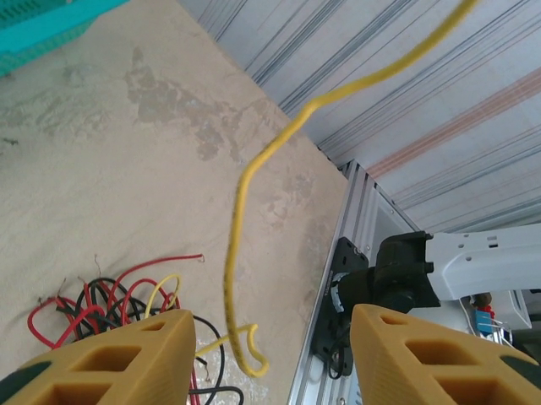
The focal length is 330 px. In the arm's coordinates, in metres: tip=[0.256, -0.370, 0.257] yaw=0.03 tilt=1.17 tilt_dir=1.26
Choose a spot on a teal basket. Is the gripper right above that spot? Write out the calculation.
Teal basket: pixel (36, 27)
Going straight down, the gripper lands at: (75, 380)
Gap right in the picture ≈ -0.115 m
Gap up in the picture ≈ 0.207 m
Picture right, in the arm's axes = (cos(yaw), sin(yaw)) = (cos(0.03), sin(0.03)) = (1.000, 0.030)
Picture up, in the arm's axes = (-sin(yaw), cos(yaw)) = (-0.030, 1.000)
Move = gap right × picture right + gap up × picture up = -0.115 × (1.000, 0.030) + 0.207 × (-0.030, 1.000) = (-0.121, 0.204) m
New position = tip + move = (0.256, -0.370) + (-0.121, 0.204) = (0.135, -0.166) m
Length of the move = √((-0.121)² + 0.204²) = 0.237 m
Lined up (within 0.02 m)? 0.237 ≥ 0.02, so no
